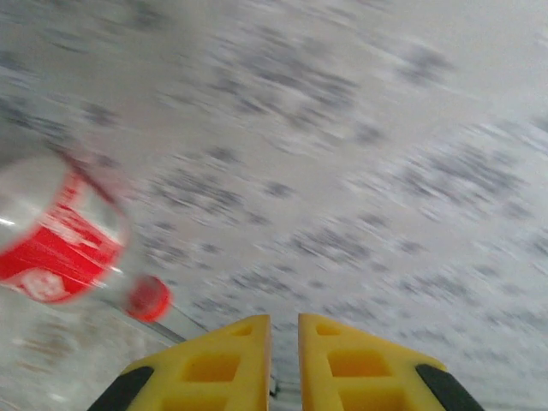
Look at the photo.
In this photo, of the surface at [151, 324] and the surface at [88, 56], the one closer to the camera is the surface at [88, 56].
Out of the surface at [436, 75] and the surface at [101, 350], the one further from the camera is the surface at [101, 350].
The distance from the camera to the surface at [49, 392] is 198 mm.
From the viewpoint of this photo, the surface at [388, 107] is 119 mm away.
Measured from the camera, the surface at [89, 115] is 142 mm away.
